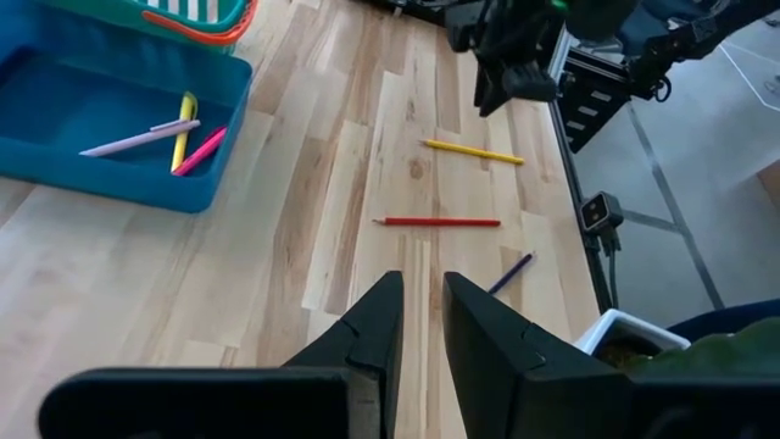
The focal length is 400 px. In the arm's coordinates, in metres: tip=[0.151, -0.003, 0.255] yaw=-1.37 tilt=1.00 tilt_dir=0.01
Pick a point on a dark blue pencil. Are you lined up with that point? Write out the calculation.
Dark blue pencil: at (527, 257)
Spot straight below the gripper: (309, 434)
Gap right in the image ≈ 0.252 m
Gap up in the image ≈ 0.213 m
Image right, in the arm's axes = (cos(yaw), sin(yaw)) = (cos(-1.37), sin(-1.37)) = (0.199, -0.980)
Image up, in the arm's axes = (-sin(yaw), cos(yaw)) = (0.980, 0.199)
Move = gap right × image right + gap up × image up = 0.252 × (0.199, -0.980) + 0.213 × (0.980, 0.199) = (0.259, -0.205) m
New position = tip + move = (0.151, -0.003) + (0.259, -0.205) = (0.410, -0.208) m
Distance to move = √(0.259² + (-0.205)²) = 0.330 m
Lined up (within 0.02 m)? 0.330 ≥ 0.02, so no
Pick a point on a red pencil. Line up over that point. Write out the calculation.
Red pencil: at (391, 221)
Spot straight below the gripper: (309, 434)
Gap right in the image ≈ 0.069 m
Gap up in the image ≈ 0.231 m
Image right, in the arm's axes = (cos(yaw), sin(yaw)) = (cos(-1.37), sin(-1.37)) = (0.199, -0.980)
Image up, in the arm's axes = (-sin(yaw), cos(yaw)) = (0.980, 0.199)
Move = gap right × image right + gap up × image up = 0.069 × (0.199, -0.980) + 0.231 × (0.980, 0.199) = (0.240, -0.022) m
New position = tip + move = (0.151, -0.003) + (0.240, -0.022) = (0.391, -0.025) m
Distance to move = √(0.240² + (-0.022)²) = 0.241 m
Lined up already (within 0.02 m)? 0.241 ≥ 0.02, so no
